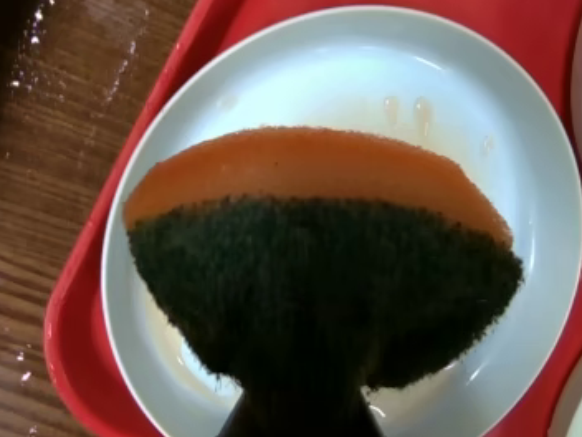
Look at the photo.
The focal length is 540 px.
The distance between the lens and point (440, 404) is 240 millimeters.
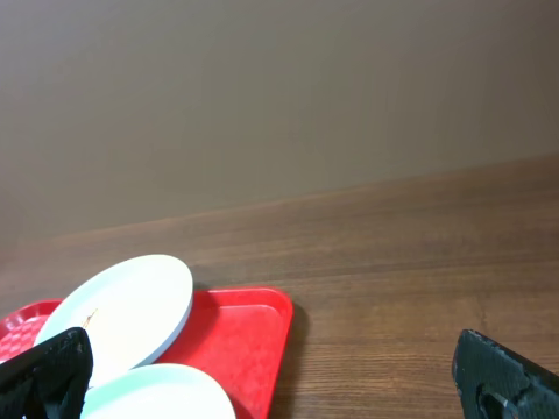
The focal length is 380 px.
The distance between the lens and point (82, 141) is 656 millimeters.
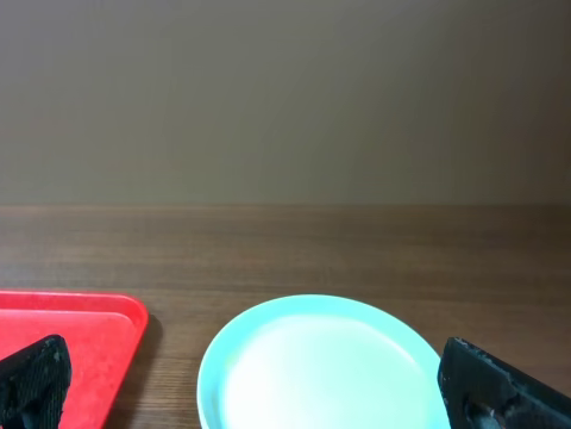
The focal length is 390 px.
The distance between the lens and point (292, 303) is 356 millimeters.
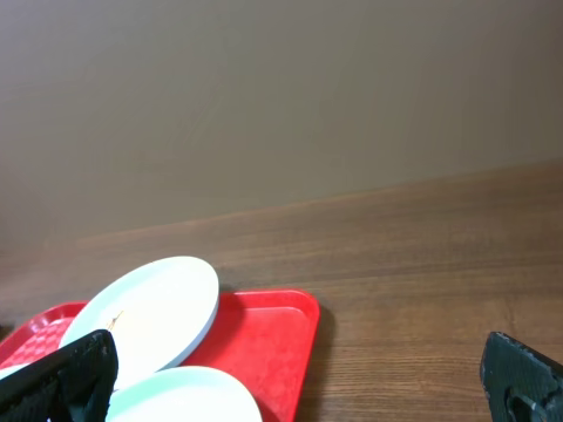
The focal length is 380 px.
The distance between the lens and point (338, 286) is 403 millimeters.
